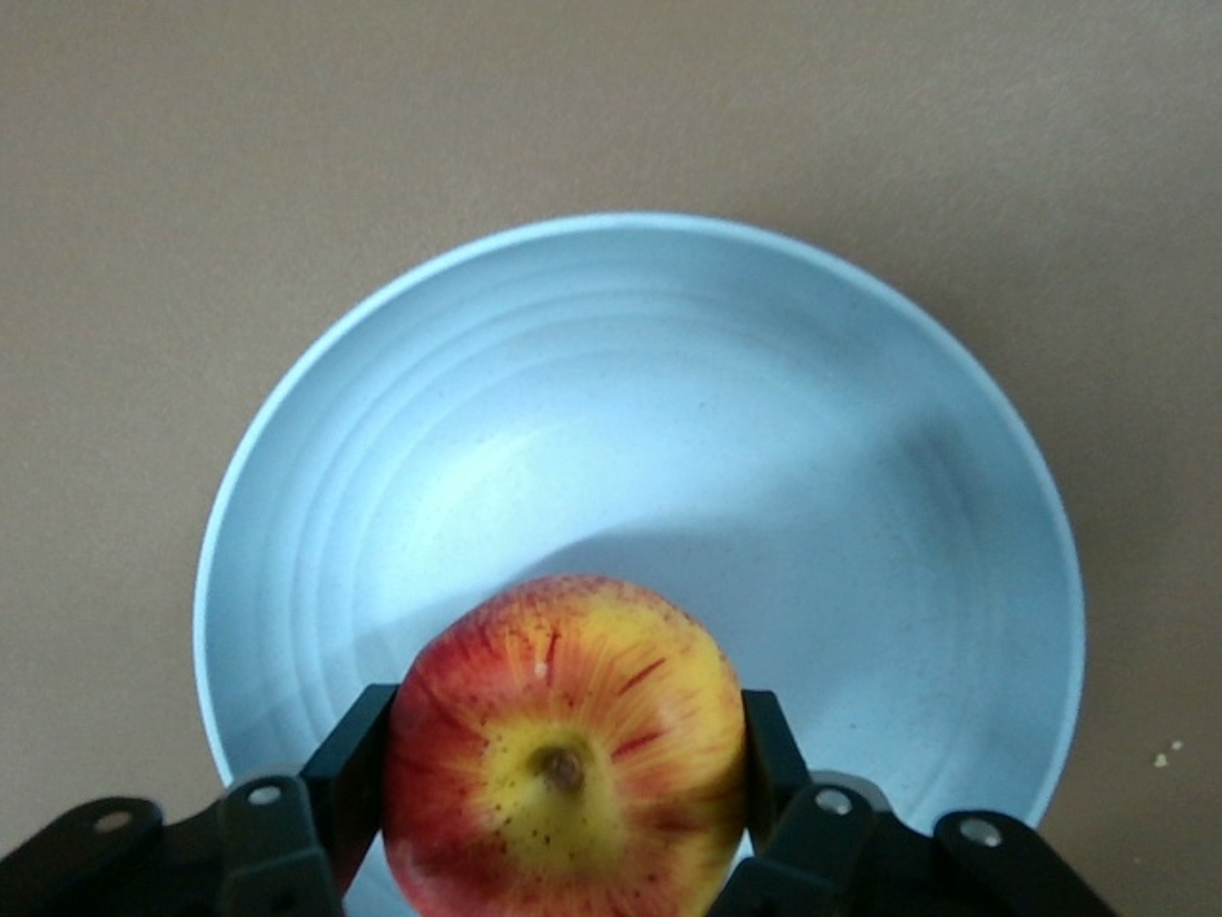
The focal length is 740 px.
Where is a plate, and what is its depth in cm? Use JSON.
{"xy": [694, 409], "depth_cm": 17.9}
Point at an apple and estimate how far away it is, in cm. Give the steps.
Location: (566, 746)
Edge pixels: (388, 746), (743, 746)
Apparent span = 743 - 388 = 355 px
Real span ≈ 6.3 cm
Distance from the camera = focal length * real span / apparent span = 740 * 6.3 / 355 = 13.1 cm
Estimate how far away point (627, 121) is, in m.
0.17
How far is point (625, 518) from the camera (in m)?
0.18
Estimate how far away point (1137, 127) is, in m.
0.17
